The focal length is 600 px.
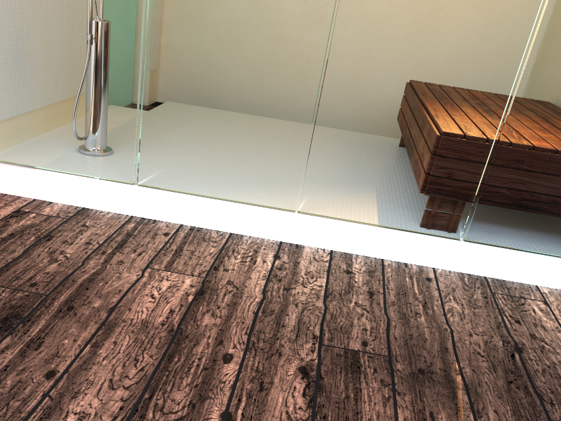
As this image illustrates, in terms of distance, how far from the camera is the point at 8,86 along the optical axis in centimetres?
242

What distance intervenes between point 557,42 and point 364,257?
3.44ft

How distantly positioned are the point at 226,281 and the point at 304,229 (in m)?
0.50

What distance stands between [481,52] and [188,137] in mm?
1137

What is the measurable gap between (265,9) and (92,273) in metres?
1.12

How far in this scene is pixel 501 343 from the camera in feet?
6.41

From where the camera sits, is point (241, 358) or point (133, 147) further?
point (133, 147)

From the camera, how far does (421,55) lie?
7.19 feet

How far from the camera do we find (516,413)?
1.61 meters

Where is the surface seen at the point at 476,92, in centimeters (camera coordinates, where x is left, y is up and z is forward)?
(-71, 43, 221)

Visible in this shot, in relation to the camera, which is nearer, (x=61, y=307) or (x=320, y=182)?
(x=61, y=307)

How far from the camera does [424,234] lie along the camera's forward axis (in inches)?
96.7

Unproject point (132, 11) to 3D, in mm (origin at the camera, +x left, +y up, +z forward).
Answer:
(546, 731, 2264)

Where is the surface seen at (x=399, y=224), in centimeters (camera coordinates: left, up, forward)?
(-48, -6, 244)

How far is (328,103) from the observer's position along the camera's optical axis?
229 cm

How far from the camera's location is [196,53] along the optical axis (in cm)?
229

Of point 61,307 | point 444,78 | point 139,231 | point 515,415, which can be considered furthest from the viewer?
point 139,231

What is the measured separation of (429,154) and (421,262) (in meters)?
0.45

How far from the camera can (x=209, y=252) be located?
2.30 m

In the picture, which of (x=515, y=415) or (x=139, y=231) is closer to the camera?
(x=515, y=415)

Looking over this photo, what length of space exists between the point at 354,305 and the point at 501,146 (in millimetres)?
835

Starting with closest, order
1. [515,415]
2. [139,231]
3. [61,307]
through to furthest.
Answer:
[515,415], [61,307], [139,231]

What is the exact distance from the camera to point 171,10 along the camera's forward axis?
225 cm
